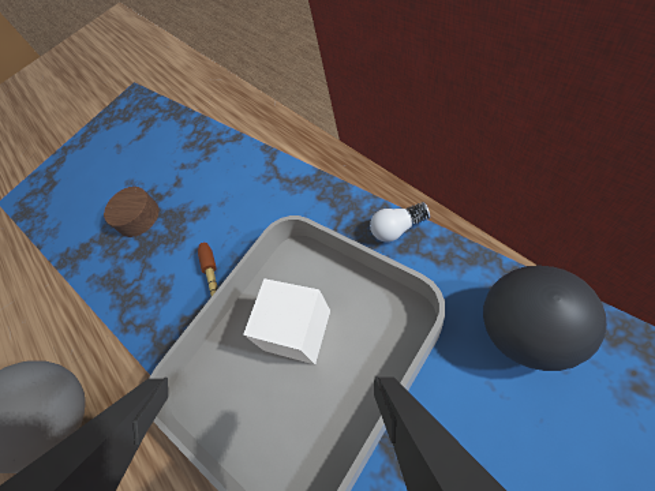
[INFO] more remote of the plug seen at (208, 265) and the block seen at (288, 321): plug
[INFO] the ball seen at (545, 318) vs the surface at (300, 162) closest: ball seen at (545, 318)
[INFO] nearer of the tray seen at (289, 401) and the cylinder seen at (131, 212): tray
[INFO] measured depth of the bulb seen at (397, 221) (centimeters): 27
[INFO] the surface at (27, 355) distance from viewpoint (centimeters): 29
